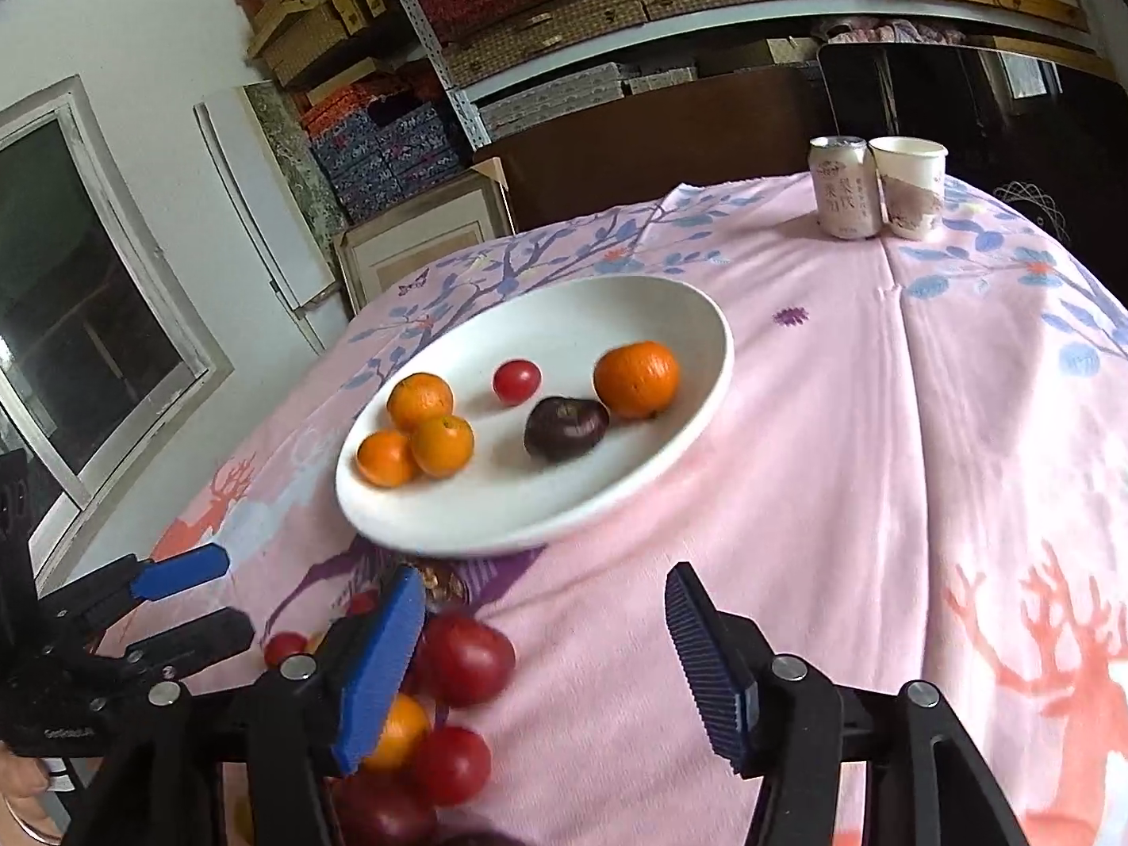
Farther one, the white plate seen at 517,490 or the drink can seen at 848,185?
drink can
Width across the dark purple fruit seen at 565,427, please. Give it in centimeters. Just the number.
4.4
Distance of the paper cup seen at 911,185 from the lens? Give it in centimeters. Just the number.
27.7
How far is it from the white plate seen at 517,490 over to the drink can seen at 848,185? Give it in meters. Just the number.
0.375
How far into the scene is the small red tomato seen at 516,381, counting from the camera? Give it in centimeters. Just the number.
31.0
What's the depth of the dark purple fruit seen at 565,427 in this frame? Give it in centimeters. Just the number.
25.1
